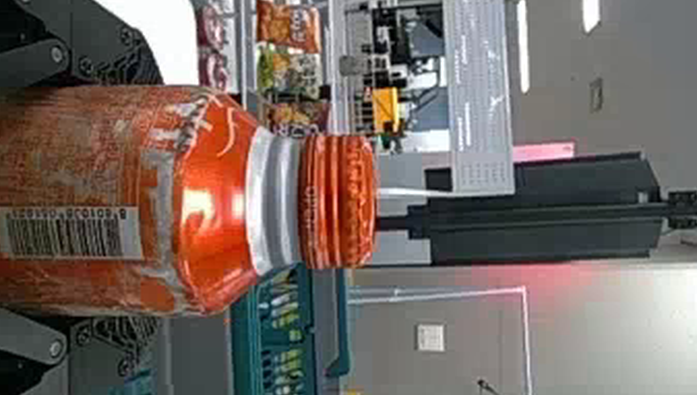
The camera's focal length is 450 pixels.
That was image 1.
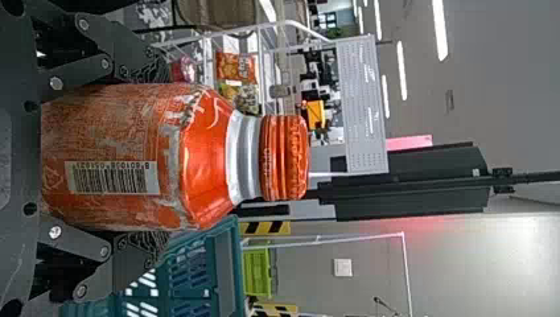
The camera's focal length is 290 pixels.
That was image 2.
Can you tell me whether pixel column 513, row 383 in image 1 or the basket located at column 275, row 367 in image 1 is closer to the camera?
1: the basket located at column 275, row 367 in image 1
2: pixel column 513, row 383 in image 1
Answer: 1: the basket located at column 275, row 367 in image 1
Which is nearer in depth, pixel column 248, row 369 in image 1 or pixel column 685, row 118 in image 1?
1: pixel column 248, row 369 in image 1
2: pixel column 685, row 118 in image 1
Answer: 1: pixel column 248, row 369 in image 1
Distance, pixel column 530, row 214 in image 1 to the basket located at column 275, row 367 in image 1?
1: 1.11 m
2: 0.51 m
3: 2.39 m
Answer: 1: 1.11 m
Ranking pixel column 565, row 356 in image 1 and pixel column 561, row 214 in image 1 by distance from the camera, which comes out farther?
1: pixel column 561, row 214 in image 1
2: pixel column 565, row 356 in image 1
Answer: 2: pixel column 565, row 356 in image 1
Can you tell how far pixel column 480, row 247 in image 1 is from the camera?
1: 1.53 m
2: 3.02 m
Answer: 1: 1.53 m
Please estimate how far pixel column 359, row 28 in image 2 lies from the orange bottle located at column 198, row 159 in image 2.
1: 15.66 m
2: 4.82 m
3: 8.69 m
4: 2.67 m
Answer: 3: 8.69 m
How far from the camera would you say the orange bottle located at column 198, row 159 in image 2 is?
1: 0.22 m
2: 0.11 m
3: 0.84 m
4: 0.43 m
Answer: 2: 0.11 m
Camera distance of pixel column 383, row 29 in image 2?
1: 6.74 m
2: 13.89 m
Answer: 1: 6.74 m
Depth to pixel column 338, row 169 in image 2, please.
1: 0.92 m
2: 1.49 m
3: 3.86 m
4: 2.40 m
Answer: 2: 1.49 m
